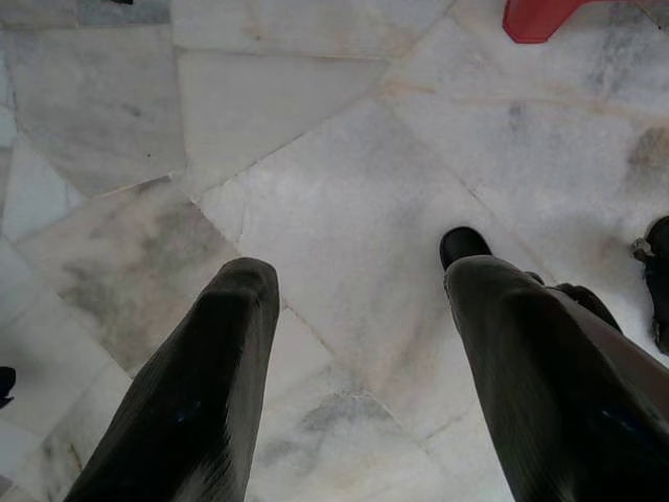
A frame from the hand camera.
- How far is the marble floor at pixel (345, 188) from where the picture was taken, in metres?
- About 0.660 m.
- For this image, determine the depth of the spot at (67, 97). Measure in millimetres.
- I'd say 718 mm.
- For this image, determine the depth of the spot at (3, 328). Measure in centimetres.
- Roughly 79.2 cm from the viewpoint.
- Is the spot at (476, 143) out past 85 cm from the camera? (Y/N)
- N
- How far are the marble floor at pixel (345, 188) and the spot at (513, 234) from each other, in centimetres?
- Close to 26.3 cm.
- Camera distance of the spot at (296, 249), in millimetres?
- About 680 mm.
